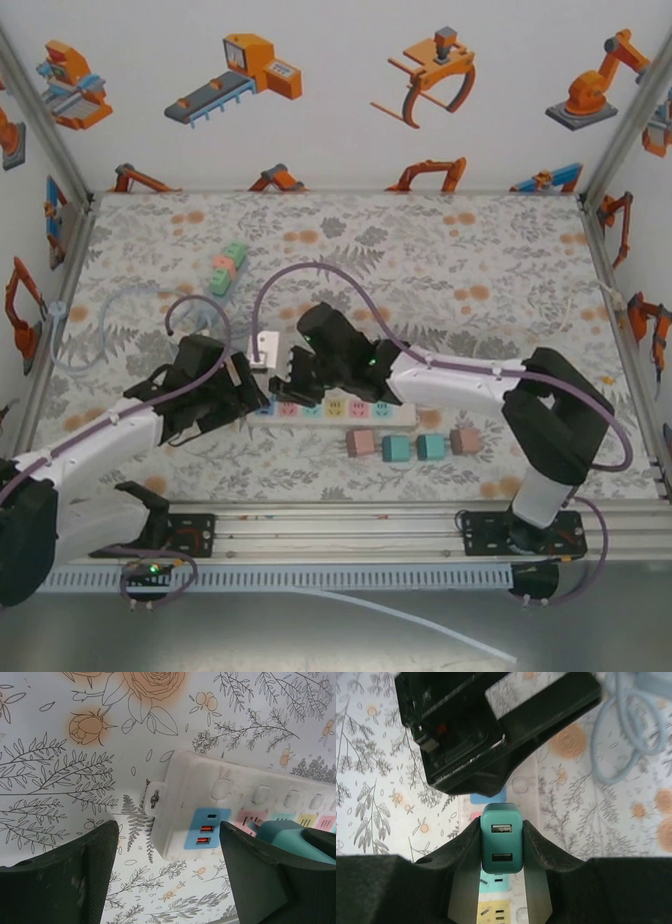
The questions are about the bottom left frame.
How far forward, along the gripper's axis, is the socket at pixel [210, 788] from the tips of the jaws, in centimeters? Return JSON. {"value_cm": 1.2}
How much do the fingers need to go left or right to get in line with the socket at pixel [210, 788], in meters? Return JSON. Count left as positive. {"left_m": -0.028}
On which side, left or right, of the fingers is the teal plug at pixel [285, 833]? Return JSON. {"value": "right"}
